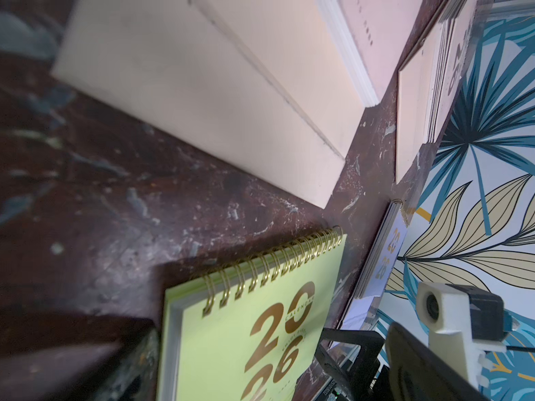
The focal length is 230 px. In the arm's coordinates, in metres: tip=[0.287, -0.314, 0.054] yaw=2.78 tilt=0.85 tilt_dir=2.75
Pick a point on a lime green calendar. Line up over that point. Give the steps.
Lime green calendar: pixel (244, 318)
Spot straight below the gripper: (238, 303)
Error right in the picture ≈ 0.002 m
Error up in the picture ≈ -0.012 m
Picture right, in the arm's axes = (cos(yaw), sin(yaw)) = (cos(2.78), sin(2.78)) = (-0.935, 0.354)
Picture up, in the arm's axes = (-sin(yaw), cos(yaw)) = (-0.354, -0.935)
Move = error right · picture right + error up · picture up = 0.002 · (-0.935, 0.354) + (-0.012) · (-0.354, -0.935) = (0.002, 0.012) m
New position = tip + move = (0.287, -0.314) + (0.002, 0.012) = (0.289, -0.302) m
Length of the move = √(0.002² + 0.012²) = 0.012 m
Lined up before the move (within 0.02 m)? 0.012 < 0.02, so yes
